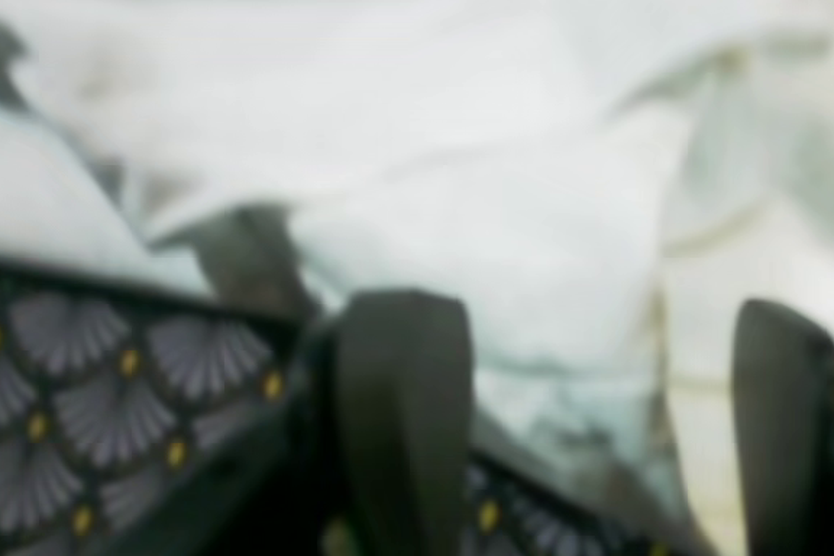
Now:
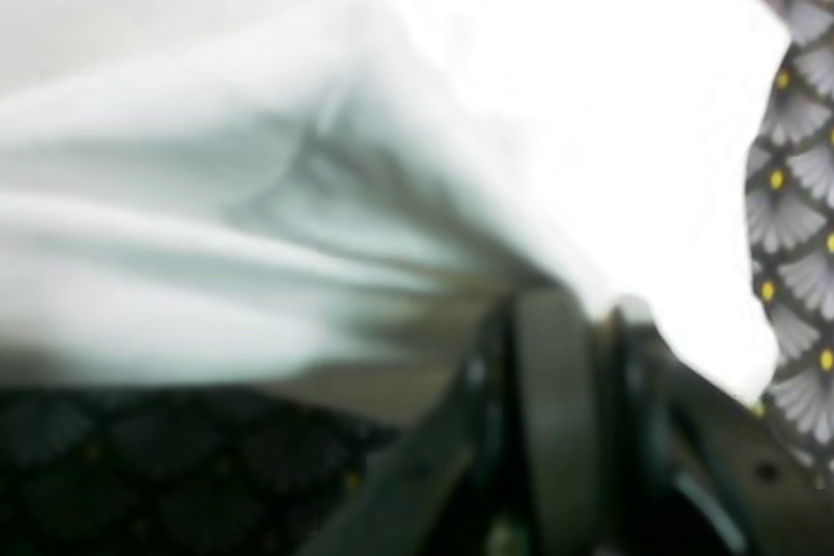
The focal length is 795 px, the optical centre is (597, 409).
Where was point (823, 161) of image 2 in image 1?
out of view
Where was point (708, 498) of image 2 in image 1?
on the gripper
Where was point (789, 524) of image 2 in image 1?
on the gripper
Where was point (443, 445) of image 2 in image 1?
on the gripper
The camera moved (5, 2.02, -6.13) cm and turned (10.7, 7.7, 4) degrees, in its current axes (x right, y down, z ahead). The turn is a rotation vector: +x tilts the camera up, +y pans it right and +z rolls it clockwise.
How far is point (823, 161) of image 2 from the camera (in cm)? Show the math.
Same point in image 1: out of view, so can't triangulate
Estimated depth ≈ 26.3 cm
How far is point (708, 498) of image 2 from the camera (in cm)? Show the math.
Same point in image 1: it moves with the camera, so can't triangulate
Estimated depth ≈ 8.4 cm
